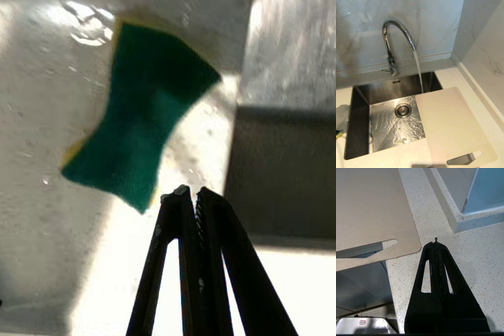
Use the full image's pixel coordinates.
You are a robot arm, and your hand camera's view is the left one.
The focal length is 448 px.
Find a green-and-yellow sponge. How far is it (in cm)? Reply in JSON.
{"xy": [138, 129], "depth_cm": 23.1}
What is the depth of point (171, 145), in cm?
25.0
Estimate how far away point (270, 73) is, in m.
0.419
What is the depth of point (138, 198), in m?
0.255
